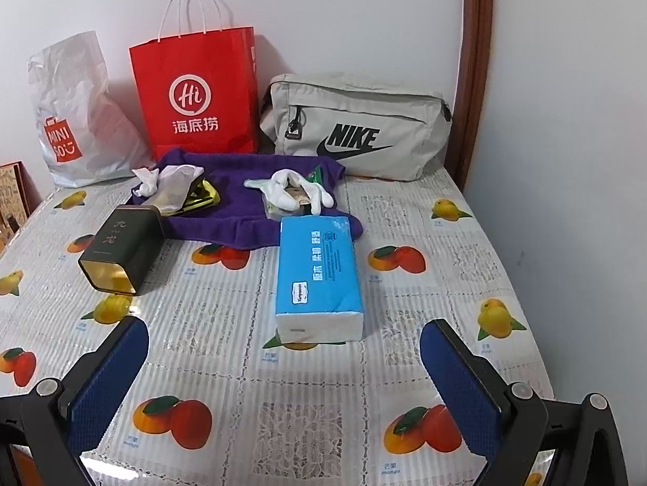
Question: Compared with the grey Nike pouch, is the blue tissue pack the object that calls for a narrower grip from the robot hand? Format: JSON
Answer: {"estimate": "yes"}

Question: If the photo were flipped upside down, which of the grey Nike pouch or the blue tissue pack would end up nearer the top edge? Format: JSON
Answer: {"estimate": "the blue tissue pack"}

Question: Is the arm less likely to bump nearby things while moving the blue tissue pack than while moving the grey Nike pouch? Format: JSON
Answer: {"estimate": "yes"}

